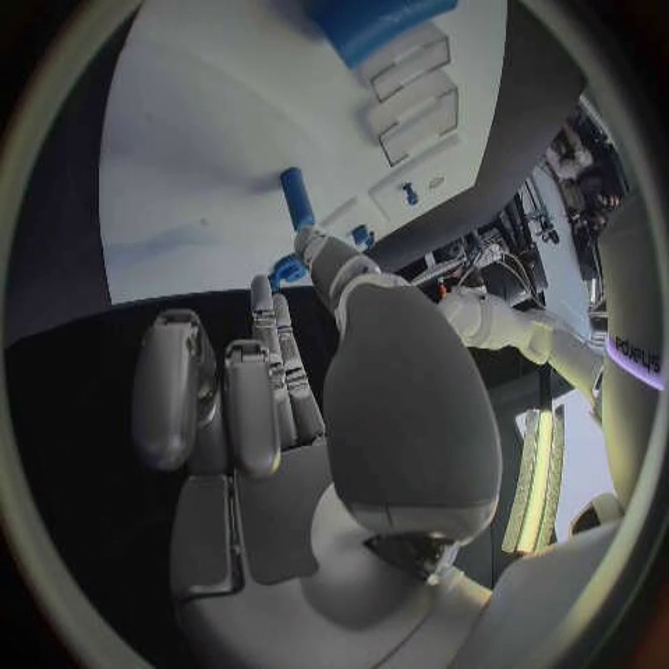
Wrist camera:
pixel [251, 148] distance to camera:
8.9 cm
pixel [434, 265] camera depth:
140.0 cm
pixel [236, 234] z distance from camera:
16.1 cm
